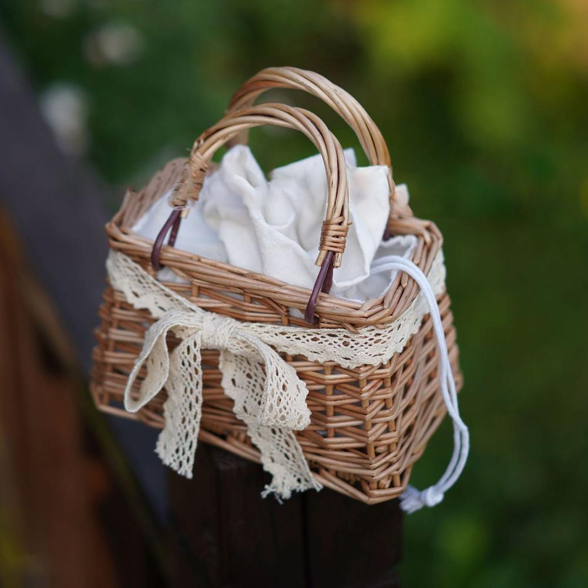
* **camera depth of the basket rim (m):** 0.74
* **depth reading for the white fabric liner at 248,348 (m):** 0.74
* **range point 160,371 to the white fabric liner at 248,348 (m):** 0.07
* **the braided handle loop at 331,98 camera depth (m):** 0.74
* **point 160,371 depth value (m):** 0.77
